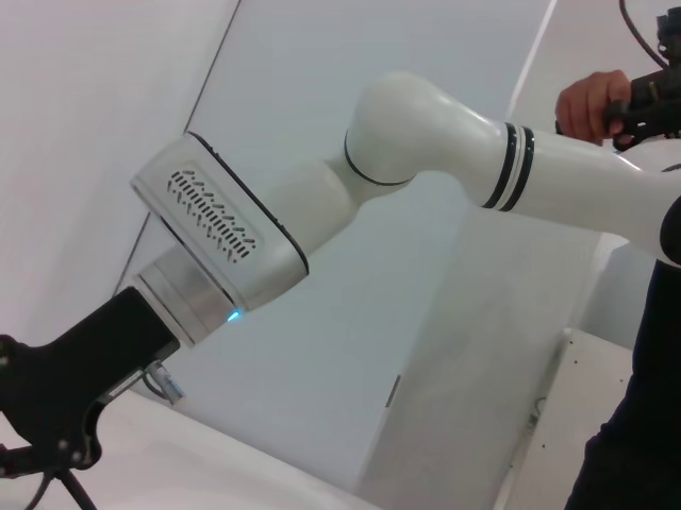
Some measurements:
Is the gap between the camera and the spot at (526, 379) smaller than 4 meters? (yes/no)
yes
Let me know how far beyond the spot at (486, 40) the spot at (538, 318) sits along the viewing direction. I need it in m. Tell me briefly.
by 1.00 meters
How far away does the spot at (498, 310) sit from the point where this was shot in m? Tell me briefly.
The depth is 1.81 meters.
